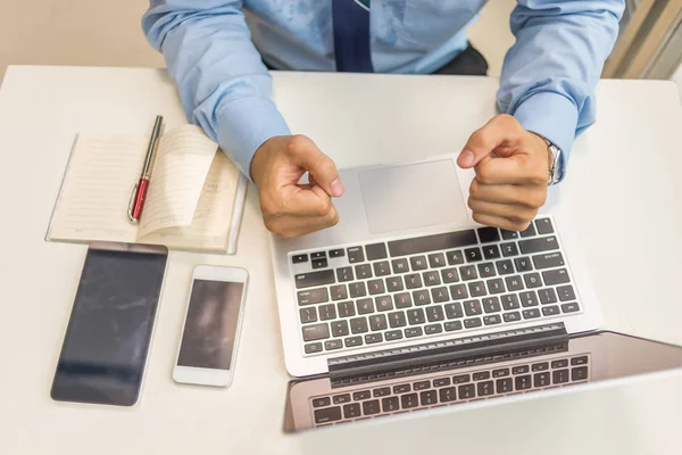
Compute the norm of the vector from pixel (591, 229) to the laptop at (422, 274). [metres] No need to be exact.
0.20 metres.

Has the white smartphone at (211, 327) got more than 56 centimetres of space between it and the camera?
Yes.

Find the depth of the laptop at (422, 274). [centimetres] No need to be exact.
84 centimetres.

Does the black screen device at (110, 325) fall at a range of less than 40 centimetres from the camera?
No.

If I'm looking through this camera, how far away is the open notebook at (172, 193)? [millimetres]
864 millimetres.

